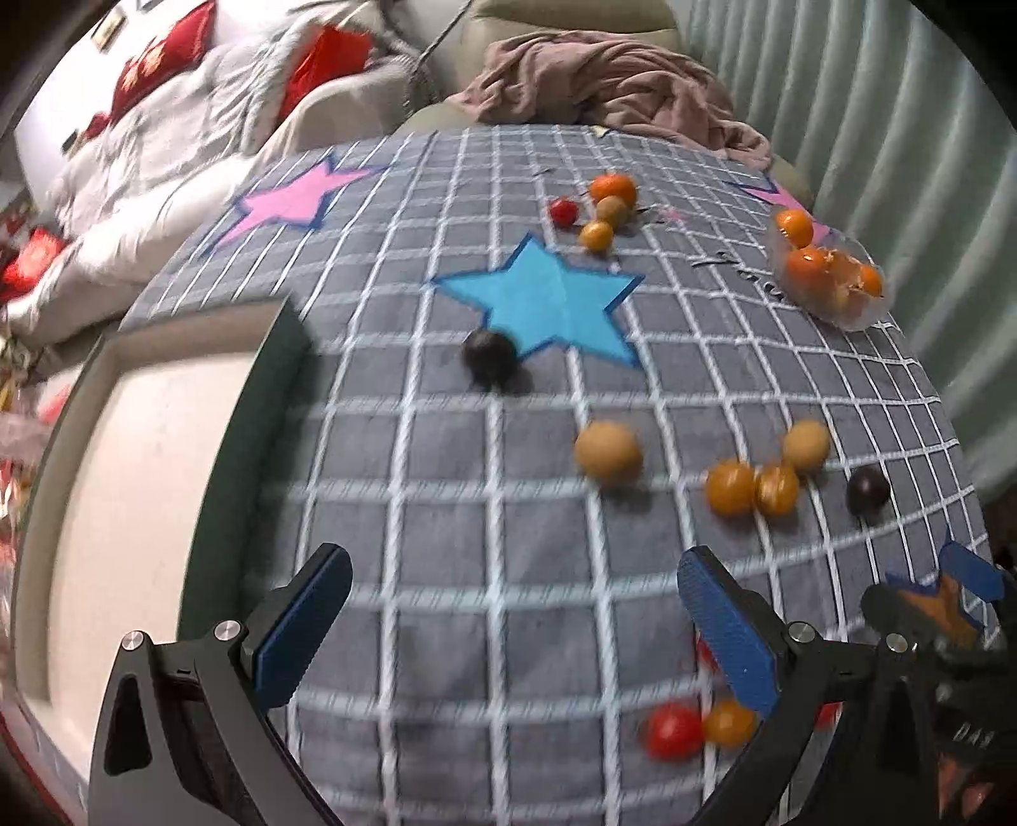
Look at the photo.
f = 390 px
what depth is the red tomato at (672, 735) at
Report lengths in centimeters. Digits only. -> 9.1
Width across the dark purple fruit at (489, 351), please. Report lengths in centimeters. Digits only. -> 2.6
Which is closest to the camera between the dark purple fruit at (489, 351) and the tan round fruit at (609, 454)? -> tan round fruit
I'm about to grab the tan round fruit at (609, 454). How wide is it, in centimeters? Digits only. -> 2.6
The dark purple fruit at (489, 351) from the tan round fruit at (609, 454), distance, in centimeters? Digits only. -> 6.9
